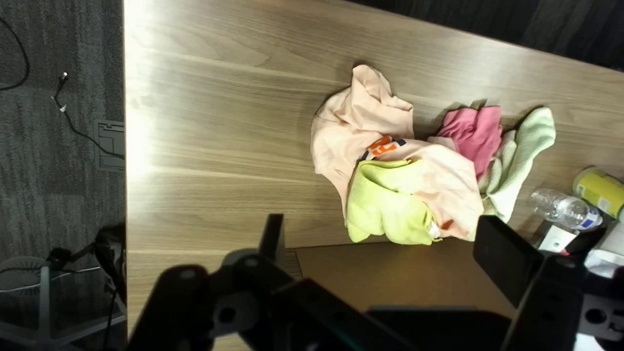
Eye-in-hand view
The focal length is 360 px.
Prompt: Along the viewing direction, how far away is the spot at 603,291?
Options: 1.1 centimeters | 2.4 centimeters | 5.2 centimeters | 11.1 centimeters
Response: 11.1 centimeters

Prompt: Estimate the distance between the camera and the spot at 170,21.
Options: 73.4 centimeters | 44.6 centimeters
Response: 44.6 centimeters

Prompt: How far is the spot at 48,287 to the spot at 170,21?
Options: 32.7 centimeters | 141.7 centimeters | 53.3 centimeters | 86.9 centimeters
Response: 141.7 centimeters

Prompt: Could you check which is nearer to the camera, the spot at 190,268 or the spot at 48,287?
Options: the spot at 48,287 | the spot at 190,268
Response: the spot at 190,268

Prompt: How far is it from the spot at 603,291 over to the spot at 554,59?
Options: 103.6 centimeters | 62.8 centimeters | 38.0 centimeters
Response: 62.8 centimeters

Prompt: Checking: how far is the spot at 554,59 from my camera right now?
Options: 60.1 centimeters | 35.8 centimeters
Response: 60.1 centimeters

